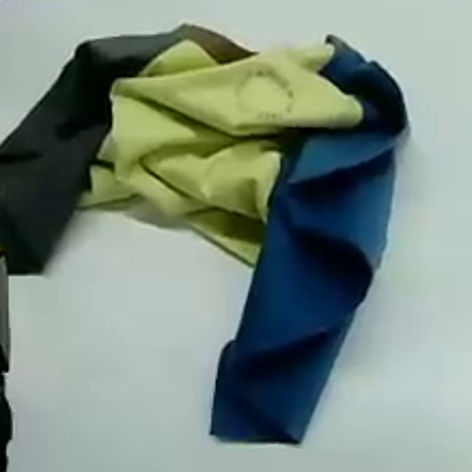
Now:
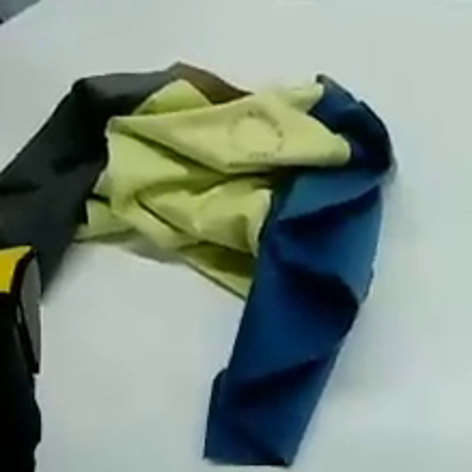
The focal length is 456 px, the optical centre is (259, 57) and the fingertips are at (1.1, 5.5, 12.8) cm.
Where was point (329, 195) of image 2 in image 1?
[341, 158]
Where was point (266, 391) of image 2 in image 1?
[276, 363]
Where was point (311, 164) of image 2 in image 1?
[321, 126]
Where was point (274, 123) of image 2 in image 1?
[284, 83]
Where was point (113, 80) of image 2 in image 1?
[117, 43]
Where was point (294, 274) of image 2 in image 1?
[305, 240]
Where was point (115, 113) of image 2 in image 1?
[120, 75]
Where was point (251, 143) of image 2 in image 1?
[259, 103]
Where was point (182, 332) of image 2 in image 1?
[187, 302]
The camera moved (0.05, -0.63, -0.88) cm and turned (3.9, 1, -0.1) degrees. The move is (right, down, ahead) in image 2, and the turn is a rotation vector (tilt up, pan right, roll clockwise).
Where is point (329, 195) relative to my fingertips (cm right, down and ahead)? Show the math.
Same point in image 1: (341, 158)
Lens distortion: small
Corrected for the turn = (341, 158) rotated by (-3.9, -1, 0.1) degrees = (334, 191)
Shift in x = 334 - 329 = 5 px, too small to triangulate
Estimated depth: about 22.6 cm
Right of the camera: about 3.6 cm
Down from the camera: about 7.1 cm
Offset = (right, down, depth) - fingertips = (3.6, 7.1, 22.6) - (1.1, 5.5, 12.8) = (2.5, 1.6, 9.8) cm
Between the fingers? no
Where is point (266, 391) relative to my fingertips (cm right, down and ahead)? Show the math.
Same point in image 1: (276, 363)
Lens distortion: too large to triangulate
Estimated depth: about 14.8 cm
Right of the camera: about 0.3 cm
Down from the camera: about 13.4 cm
Offset = (right, down, depth) - fingertips = (0.3, 13.4, 14.8) - (1.1, 5.5, 12.8) = (-0.8, 7.9, 2.0) cm
Between the fingers? no
